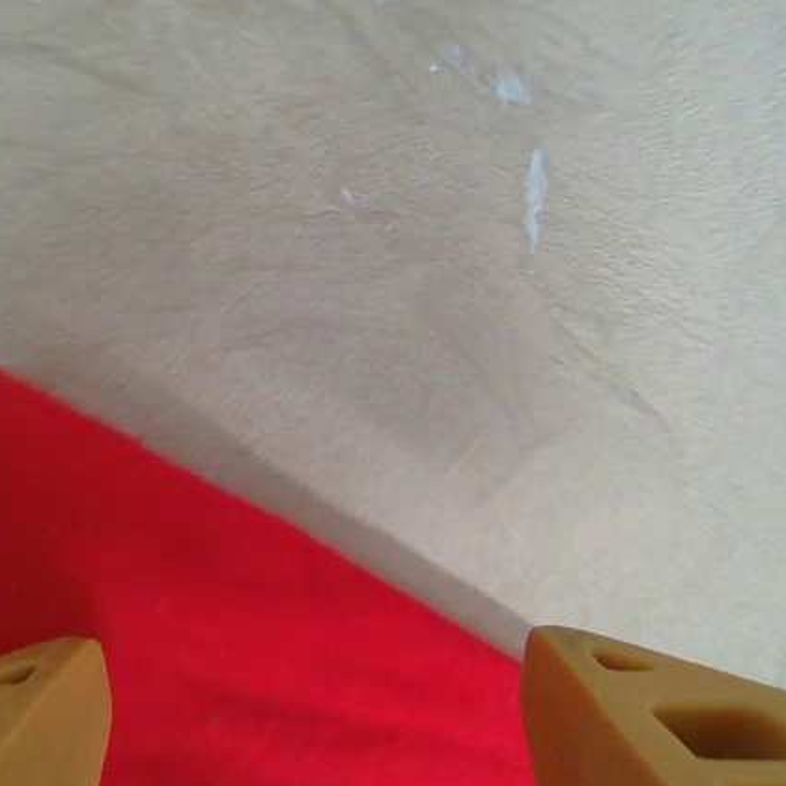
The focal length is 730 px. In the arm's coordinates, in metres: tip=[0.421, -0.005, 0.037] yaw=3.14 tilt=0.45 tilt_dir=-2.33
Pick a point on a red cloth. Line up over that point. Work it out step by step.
Red cloth: pixel (182, 665)
Where the gripper would land: (277, 617)
Gap right in the image ≈ -0.014 m
Gap up in the image ≈ -0.006 m
Image right, in the arm's axes = (cos(yaw), sin(yaw)) = (cos(3.14), sin(3.14)) = (-1.000, 0.002)
Image up, in the arm's axes = (-sin(yaw), cos(yaw)) = (-0.002, -1.000)
Move = gap right · image right + gap up · image up = -0.014 · (-1.000, 0.002) + (-0.006) · (-0.002, -1.000) = (0.014, 0.006) m
Goal = tip + move = (0.421, -0.005) + (0.014, 0.006) = (0.435, 0.001) m
Length of the move = √(0.014² + 0.006²) = 0.015 m
Lined up before the move (within 0.02 m)? 0.015 < 0.02, so yes
